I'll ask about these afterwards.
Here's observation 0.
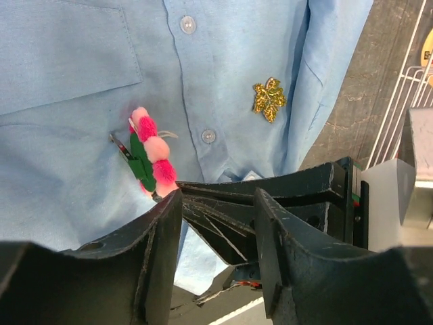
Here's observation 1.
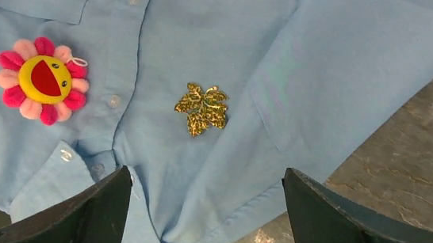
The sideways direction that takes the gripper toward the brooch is left.
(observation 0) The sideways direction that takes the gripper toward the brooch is left.
